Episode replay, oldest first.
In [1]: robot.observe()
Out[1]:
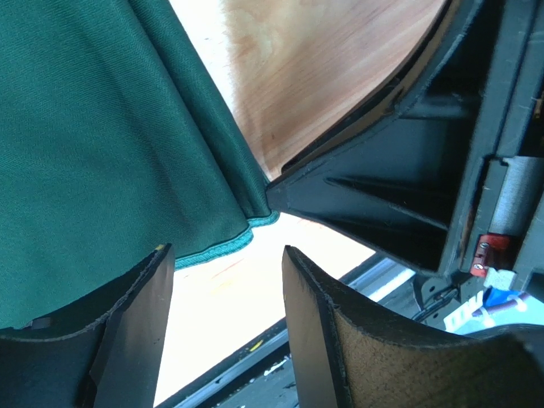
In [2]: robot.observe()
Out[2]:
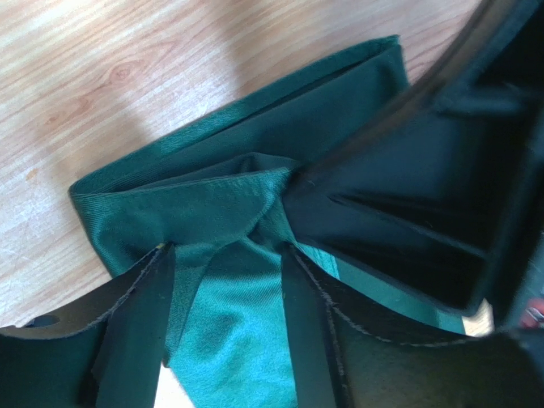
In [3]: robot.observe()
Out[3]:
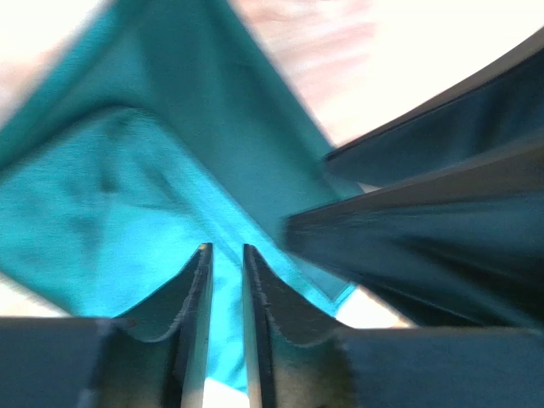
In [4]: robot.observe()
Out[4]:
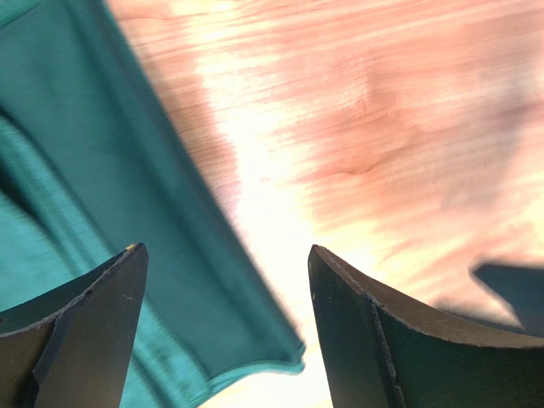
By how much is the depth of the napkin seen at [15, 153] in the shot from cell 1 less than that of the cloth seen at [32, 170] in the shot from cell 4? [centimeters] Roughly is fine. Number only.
4
